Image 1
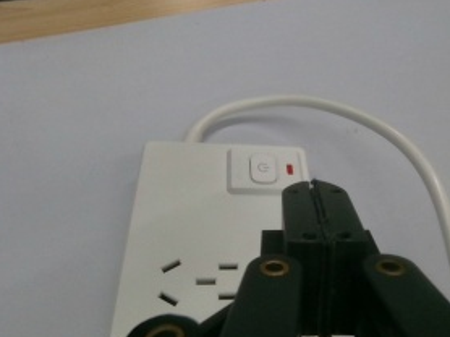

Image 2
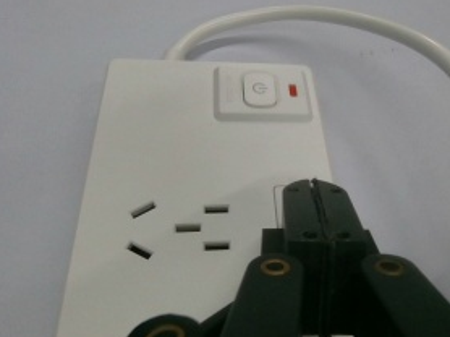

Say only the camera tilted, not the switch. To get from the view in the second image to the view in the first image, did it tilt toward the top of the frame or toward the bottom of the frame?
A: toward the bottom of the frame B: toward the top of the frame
B
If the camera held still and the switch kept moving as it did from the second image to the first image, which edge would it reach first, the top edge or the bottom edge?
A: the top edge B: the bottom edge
B
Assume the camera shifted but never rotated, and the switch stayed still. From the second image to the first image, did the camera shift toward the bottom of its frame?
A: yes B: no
B
